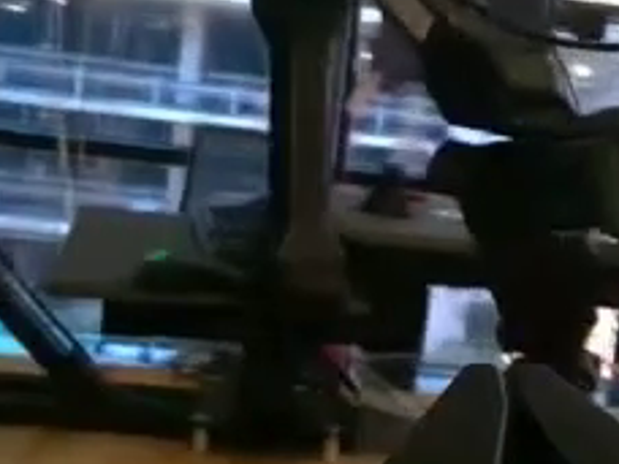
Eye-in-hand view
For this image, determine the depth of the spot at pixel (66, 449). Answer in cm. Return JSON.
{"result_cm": 71.2}
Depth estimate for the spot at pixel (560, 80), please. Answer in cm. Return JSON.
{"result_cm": 54.3}
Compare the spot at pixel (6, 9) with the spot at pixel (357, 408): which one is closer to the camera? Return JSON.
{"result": "spot at pixel (357, 408)"}
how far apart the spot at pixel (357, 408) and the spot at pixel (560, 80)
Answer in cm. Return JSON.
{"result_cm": 35.7}
